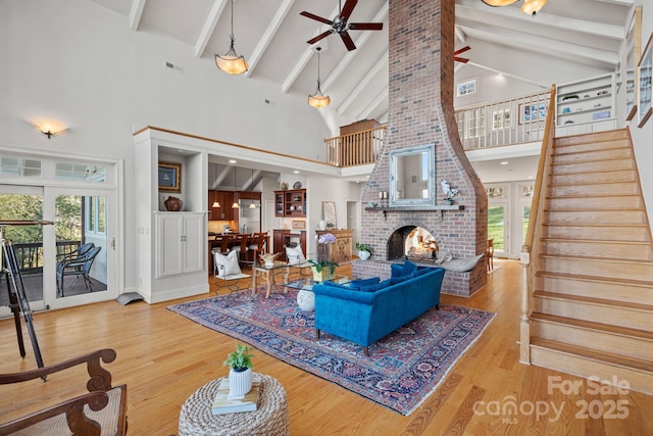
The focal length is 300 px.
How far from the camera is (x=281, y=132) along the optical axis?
827cm

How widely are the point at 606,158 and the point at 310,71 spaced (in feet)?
22.6

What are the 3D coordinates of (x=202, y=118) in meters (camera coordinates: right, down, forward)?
(-2.68, -2.14, 6.52)

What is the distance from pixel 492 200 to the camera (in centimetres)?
996

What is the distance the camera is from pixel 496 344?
327cm

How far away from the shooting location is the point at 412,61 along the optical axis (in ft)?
19.8

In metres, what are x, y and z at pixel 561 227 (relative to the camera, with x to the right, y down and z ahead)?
(2.91, 0.11, 3.73)

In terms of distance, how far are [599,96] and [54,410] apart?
376 inches

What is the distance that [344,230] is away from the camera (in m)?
9.00

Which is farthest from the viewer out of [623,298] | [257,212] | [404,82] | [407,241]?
[257,212]

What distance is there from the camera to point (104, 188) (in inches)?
200

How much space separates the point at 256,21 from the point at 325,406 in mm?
7398

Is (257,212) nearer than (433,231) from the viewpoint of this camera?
No

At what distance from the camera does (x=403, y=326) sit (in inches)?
149

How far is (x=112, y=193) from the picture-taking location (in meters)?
5.16

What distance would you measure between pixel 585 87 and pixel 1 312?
11533 millimetres

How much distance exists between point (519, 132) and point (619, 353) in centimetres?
689

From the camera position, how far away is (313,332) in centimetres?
359

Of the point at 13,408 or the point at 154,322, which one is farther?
the point at 154,322

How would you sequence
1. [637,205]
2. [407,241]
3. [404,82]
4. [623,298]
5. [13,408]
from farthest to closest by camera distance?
[407,241], [404,82], [637,205], [623,298], [13,408]

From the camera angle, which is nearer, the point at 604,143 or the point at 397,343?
the point at 397,343

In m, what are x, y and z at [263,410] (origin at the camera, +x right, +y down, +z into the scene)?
(-0.33, 1.01, 1.58)

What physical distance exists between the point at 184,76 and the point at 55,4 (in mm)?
2040
